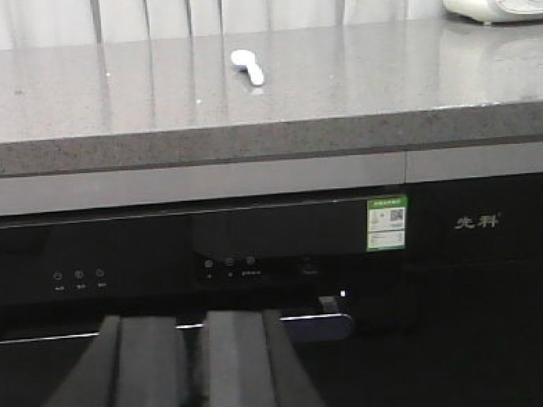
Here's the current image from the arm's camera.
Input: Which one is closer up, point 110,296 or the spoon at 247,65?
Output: Point 110,296.
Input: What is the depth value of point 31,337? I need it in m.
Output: Roughly 0.784 meters.
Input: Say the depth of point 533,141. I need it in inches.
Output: Roughly 31.5 inches.
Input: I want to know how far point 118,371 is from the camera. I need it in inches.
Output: Roughly 3.8 inches.
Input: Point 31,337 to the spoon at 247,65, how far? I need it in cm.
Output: Roughly 45.7 centimeters.
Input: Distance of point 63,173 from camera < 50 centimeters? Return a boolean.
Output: False
